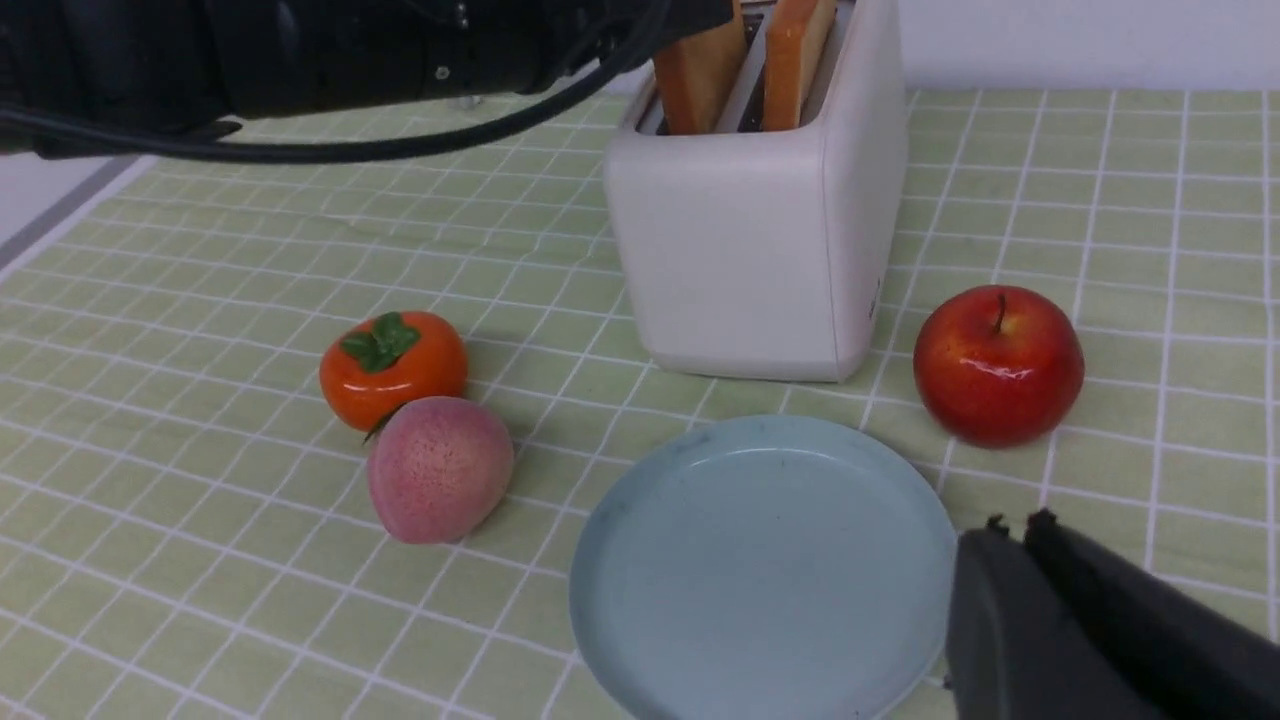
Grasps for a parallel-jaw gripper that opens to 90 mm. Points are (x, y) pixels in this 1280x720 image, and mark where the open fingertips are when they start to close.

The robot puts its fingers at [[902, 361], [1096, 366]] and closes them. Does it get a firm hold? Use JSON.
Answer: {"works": true}

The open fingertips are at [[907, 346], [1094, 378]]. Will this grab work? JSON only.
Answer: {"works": true}

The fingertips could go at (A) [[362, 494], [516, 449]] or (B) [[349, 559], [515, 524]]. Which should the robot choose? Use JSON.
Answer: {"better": "A", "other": "misses"}

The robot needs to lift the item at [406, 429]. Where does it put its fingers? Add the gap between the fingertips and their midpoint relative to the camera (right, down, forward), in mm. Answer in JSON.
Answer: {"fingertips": [[362, 484], [516, 450]], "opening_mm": 89, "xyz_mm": [-120, 50, 496]}

